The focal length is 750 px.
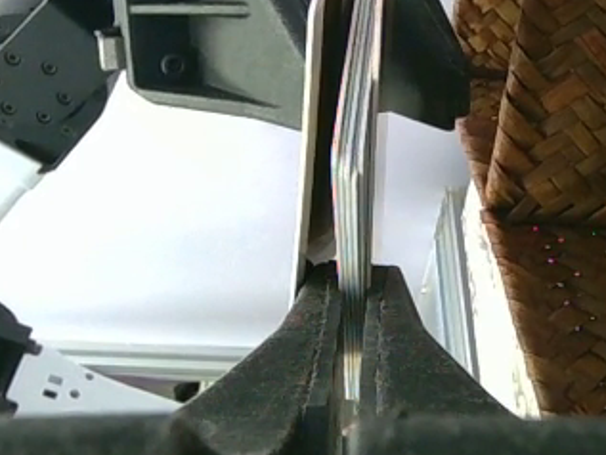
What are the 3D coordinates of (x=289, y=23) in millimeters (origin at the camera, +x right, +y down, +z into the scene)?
(-3, -40, 146)

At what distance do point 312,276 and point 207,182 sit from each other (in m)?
0.596

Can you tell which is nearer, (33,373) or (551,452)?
(551,452)

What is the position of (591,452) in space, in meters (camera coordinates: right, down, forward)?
(0.012, 0.010, 0.031)

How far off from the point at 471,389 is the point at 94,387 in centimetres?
45.8

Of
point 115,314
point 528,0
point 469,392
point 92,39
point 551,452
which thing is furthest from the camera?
point 115,314

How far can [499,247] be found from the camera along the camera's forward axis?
0.208 m

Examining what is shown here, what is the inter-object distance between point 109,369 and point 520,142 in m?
0.742

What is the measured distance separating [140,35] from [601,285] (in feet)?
0.448

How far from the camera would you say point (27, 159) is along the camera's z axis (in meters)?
0.337

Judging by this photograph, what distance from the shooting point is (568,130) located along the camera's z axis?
0.204 m

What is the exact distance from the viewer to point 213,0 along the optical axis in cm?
17.3

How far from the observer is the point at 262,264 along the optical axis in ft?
2.650

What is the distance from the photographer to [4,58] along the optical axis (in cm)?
29.9

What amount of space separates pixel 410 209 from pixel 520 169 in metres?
0.538

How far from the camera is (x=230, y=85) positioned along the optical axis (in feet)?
0.587

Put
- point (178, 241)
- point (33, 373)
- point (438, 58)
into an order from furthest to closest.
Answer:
point (178, 241) → point (33, 373) → point (438, 58)

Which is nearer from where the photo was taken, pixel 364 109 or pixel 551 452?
pixel 551 452

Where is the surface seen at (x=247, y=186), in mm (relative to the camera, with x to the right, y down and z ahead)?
(-51, -40, 722)

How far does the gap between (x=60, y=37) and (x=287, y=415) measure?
0.248 metres

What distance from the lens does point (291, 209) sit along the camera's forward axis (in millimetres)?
744

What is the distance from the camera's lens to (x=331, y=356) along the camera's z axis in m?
0.097
